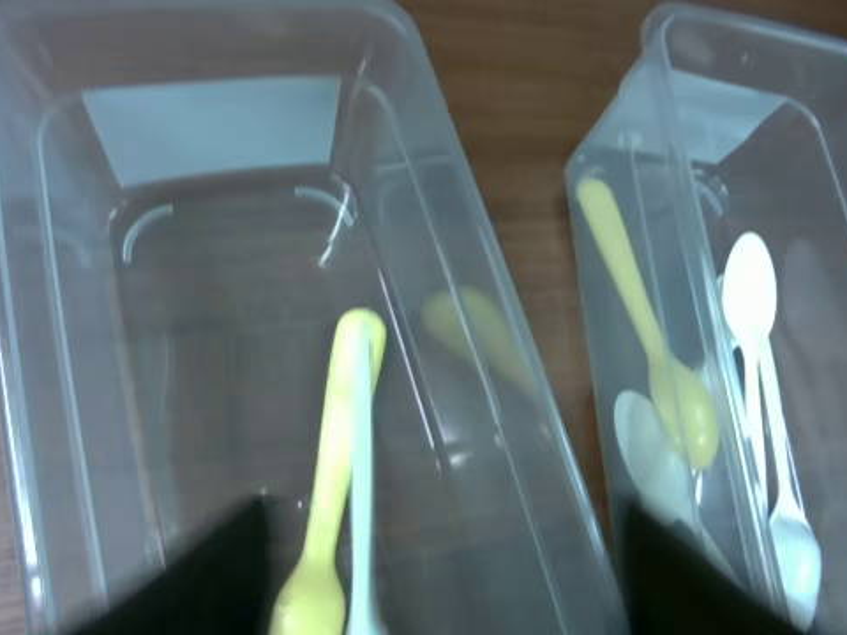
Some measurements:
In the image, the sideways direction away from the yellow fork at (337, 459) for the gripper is right.
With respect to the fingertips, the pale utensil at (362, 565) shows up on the left side of the frame.
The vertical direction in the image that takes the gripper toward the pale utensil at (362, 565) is down.
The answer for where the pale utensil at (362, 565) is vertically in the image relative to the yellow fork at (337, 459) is down.
